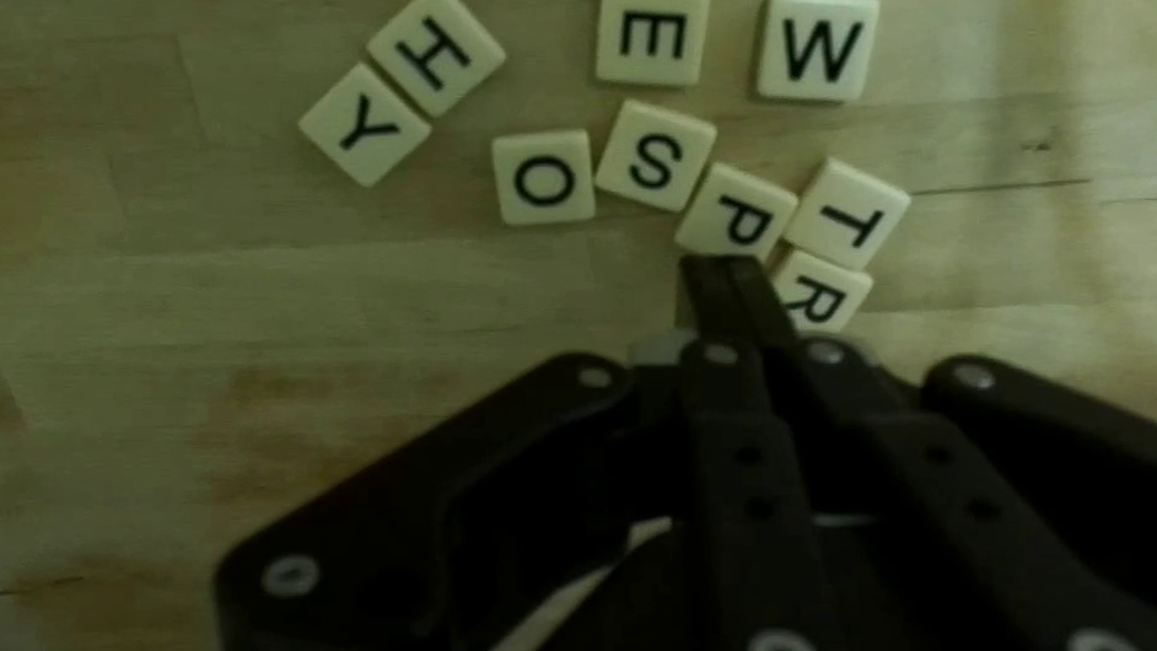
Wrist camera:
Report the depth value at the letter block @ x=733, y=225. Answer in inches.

Around 7.0 inches.

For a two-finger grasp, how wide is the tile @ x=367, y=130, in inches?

About 0.7 inches across.

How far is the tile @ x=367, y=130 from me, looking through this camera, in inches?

It's about 6.8 inches away.

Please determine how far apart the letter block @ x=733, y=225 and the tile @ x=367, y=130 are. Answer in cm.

The distance is about 7.4 centimetres.

